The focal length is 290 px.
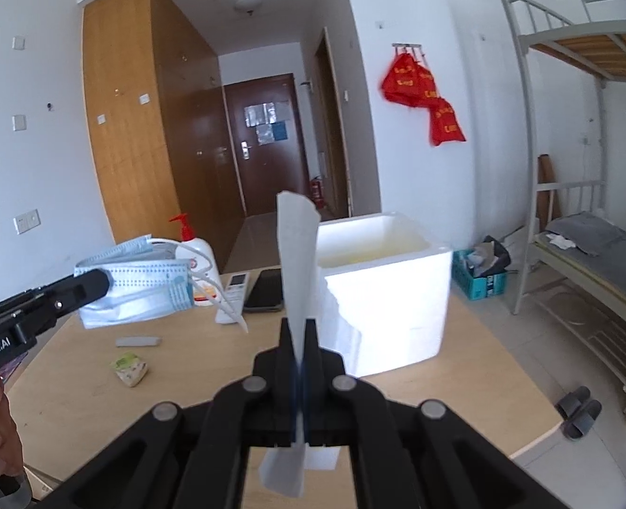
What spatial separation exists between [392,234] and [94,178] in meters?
1.984

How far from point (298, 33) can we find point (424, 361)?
4.129m

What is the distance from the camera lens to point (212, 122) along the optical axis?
9.259 ft

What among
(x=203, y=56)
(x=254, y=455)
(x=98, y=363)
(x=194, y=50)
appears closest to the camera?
(x=254, y=455)

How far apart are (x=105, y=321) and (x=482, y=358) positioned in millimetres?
431

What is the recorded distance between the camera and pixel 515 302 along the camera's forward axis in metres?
1.388

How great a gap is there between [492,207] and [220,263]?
7.634 ft

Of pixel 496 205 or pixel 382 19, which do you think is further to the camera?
pixel 496 205

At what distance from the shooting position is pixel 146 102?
141.9 cm

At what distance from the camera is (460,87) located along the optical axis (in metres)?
1.490

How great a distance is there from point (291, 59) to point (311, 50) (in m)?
0.978

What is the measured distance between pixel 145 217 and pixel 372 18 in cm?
194.8

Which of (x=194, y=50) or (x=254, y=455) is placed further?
(x=194, y=50)

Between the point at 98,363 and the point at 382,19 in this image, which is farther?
the point at 382,19

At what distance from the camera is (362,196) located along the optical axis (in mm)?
2143

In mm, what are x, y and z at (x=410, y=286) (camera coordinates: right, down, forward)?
(108, 35, 306)

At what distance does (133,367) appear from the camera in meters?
0.374

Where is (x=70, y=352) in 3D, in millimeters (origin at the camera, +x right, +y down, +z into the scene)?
(-523, 218, 437)

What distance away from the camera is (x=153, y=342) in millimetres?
464

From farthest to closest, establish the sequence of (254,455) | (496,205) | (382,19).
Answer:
(496,205)
(382,19)
(254,455)

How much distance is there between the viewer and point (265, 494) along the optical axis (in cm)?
21.3

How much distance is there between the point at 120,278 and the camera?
0.495ft

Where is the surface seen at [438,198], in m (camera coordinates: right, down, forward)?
(0.835, -0.366, 1.773)
